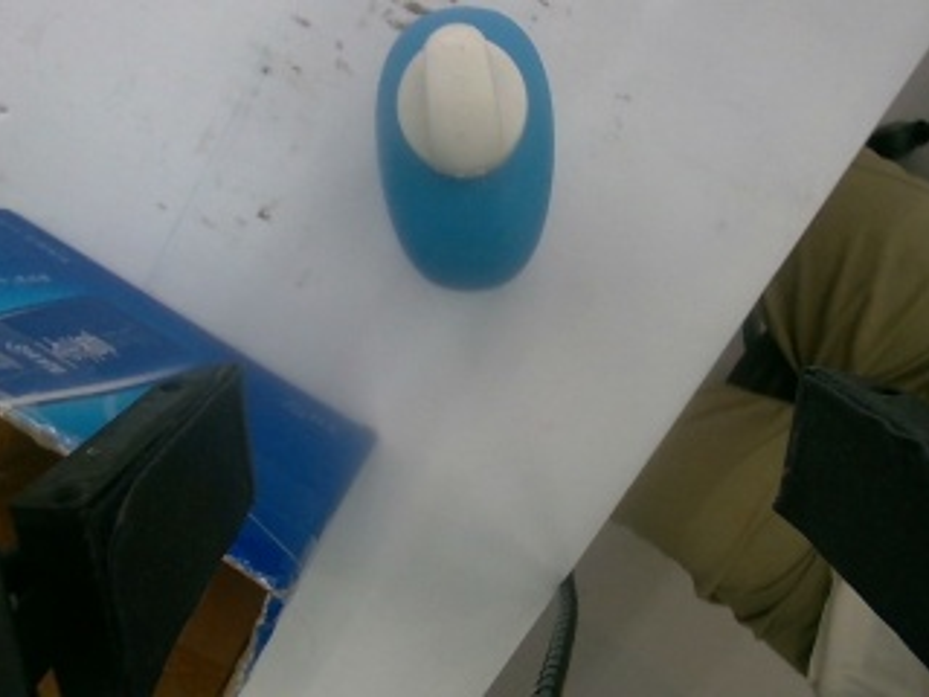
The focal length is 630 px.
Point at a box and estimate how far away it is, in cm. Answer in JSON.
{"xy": [1, 344], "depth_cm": 22.6}
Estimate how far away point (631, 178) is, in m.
0.340
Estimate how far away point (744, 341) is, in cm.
59.3
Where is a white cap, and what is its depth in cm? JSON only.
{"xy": [463, 106], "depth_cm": 15.2}
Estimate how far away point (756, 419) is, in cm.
51.3
